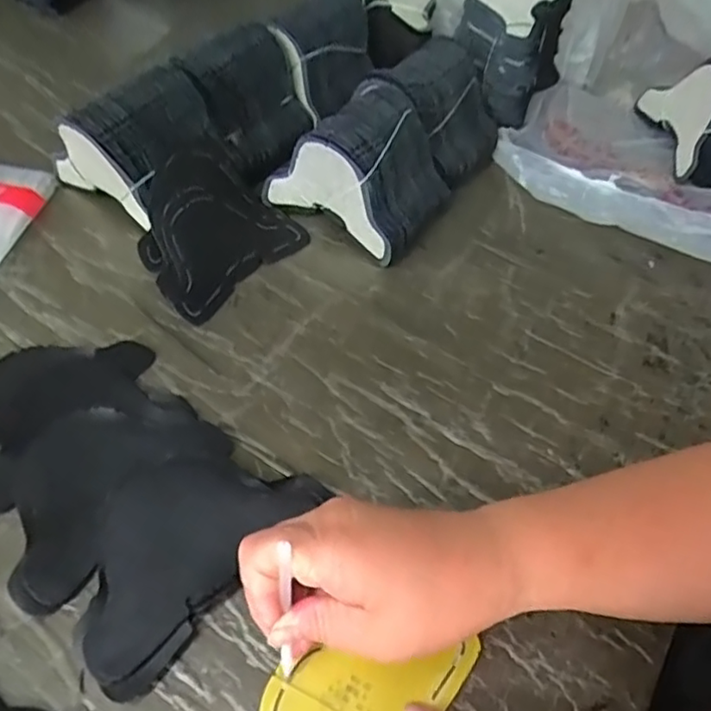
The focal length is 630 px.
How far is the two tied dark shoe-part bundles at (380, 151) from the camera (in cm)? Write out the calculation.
Endpoints: (445, 36), (283, 206)
Actual size ≈ 21.4 cm
Size in pixels = √((445 − 283)² + (206 − 36)²) = 235 px
Distance = focal length × actual size ÷ size in pixels = 630 × 21.4 ÷ 235 = 57.4 cm
